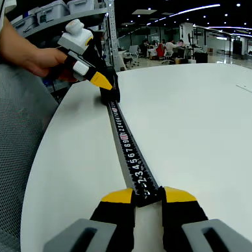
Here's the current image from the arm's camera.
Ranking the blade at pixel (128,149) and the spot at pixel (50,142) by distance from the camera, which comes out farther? the spot at pixel (50,142)
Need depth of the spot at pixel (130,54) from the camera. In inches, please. about 179.8 inches
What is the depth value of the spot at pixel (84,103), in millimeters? about 362 millimeters
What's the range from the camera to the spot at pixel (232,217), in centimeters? about 7.5 centimeters
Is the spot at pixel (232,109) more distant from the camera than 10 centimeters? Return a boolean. true
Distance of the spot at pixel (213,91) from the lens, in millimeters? about 310 millimeters
